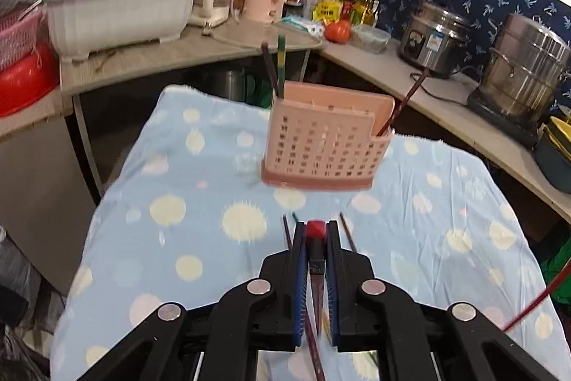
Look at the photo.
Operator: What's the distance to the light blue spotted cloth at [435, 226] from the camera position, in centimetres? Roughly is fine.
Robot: Roughly 45 centimetres from the viewpoint.
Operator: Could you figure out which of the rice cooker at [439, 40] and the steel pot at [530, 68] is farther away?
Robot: Farther: the rice cooker
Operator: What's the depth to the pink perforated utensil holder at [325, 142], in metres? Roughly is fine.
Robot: Estimated at 0.41 metres.
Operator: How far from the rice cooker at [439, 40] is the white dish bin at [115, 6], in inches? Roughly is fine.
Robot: Roughly 40 inches in a straight line.
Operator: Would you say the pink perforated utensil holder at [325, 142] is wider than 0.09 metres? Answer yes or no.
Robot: yes
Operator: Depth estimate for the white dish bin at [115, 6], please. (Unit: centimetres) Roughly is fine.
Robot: The white dish bin at [115, 6] sits about 48 centimetres away.
